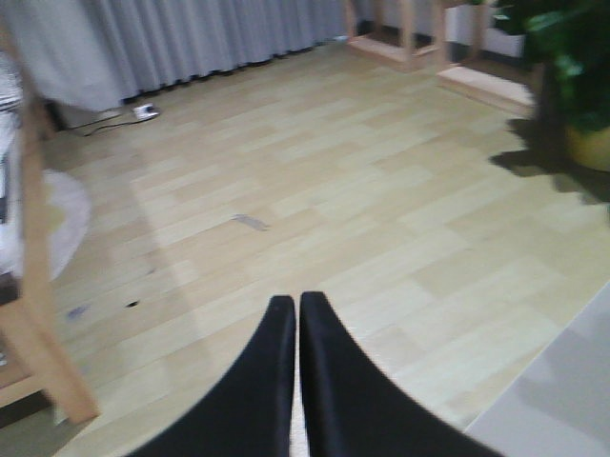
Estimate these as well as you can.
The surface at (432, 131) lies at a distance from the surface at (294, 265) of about 3 ft.
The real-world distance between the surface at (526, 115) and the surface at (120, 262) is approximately 6 ft.
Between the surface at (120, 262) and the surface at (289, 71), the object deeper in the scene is the surface at (289, 71).
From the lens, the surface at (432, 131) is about 7 ft away.
